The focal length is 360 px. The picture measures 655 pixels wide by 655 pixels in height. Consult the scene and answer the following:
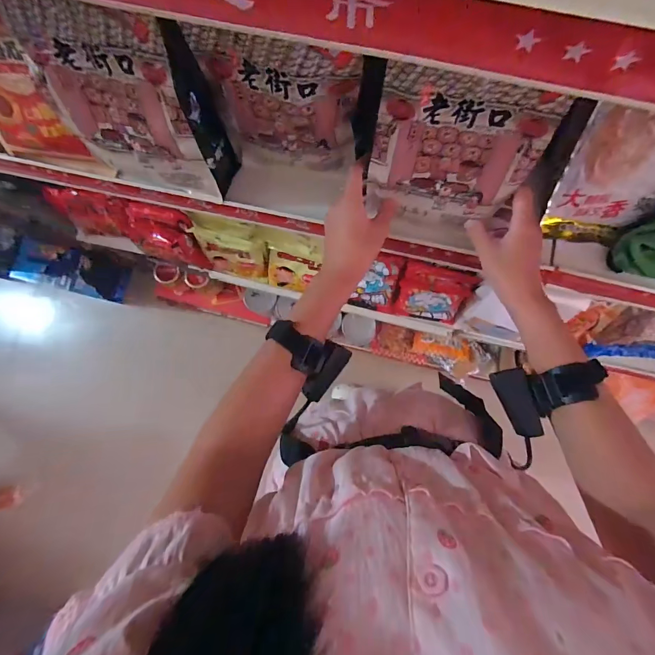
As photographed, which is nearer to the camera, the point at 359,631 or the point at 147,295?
the point at 359,631

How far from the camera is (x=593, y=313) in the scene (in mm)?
712

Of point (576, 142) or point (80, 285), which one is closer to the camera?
point (576, 142)

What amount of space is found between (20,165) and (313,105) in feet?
1.549

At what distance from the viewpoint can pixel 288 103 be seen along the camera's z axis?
358 millimetres

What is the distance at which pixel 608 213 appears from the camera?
442 millimetres

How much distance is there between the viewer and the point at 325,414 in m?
0.487

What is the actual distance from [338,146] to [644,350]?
2.572 feet

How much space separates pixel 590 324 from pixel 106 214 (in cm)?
106.1

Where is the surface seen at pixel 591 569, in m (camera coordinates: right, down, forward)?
(0.156, 0.141, 0.209)

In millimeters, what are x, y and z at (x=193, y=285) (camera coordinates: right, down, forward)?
(-423, -139, 1160)

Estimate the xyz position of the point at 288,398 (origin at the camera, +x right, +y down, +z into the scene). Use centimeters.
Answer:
(-3.7, 6.8, 35.6)

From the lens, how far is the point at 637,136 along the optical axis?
0.382 m

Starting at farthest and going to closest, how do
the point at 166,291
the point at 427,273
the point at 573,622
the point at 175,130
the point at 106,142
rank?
the point at 166,291 > the point at 427,273 > the point at 106,142 > the point at 175,130 > the point at 573,622

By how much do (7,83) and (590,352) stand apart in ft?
3.513

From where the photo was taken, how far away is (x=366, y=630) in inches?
7.01

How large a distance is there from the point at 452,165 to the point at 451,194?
1.40 inches

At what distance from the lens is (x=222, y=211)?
1.663ft

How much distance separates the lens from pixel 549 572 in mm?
200

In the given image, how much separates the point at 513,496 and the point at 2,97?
711 millimetres

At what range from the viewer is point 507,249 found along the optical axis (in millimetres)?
390

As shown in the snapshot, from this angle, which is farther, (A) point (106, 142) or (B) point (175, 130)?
(A) point (106, 142)

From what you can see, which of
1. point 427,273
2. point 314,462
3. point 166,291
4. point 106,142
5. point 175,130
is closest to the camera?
point 314,462
